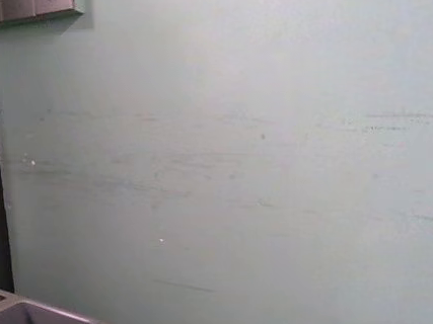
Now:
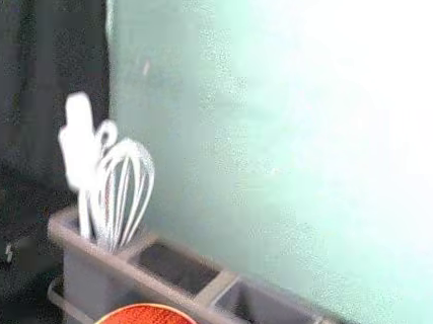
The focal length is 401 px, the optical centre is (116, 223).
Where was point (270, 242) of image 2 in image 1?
[173, 316]
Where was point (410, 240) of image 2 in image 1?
[294, 290]
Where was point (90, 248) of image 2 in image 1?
out of view
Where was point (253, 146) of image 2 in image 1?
[137, 220]
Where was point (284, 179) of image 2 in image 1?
[171, 249]
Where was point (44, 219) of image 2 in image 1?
out of view
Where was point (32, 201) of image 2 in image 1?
out of view
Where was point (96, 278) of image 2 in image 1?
out of view
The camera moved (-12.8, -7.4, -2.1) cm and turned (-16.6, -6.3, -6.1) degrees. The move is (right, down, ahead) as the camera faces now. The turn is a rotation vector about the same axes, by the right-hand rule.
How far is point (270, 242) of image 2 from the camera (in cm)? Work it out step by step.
Same point in image 1: (173, 316)
Lens distortion: small
Without the rotation = (173, 316) rotated by (16.6, 6.3, 6.1) degrees = (213, 207)
Parallax in x = 213 - 270 = -57 px
Pixels from centre = 213 - 116 = 97 px
Depth = (focal length × move right - pixels from centre × move ahead) / parallax = (401 × (-12.8) - 97 × (-2.1)) / (-57) = (-5132.8 - (-203.7)) / (-57) = -4929.1 / (-57) = 86.5 cm
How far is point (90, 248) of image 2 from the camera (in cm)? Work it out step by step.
Same point in image 1: out of view, so can't triangulate
Depth ≈ 32.4 cm
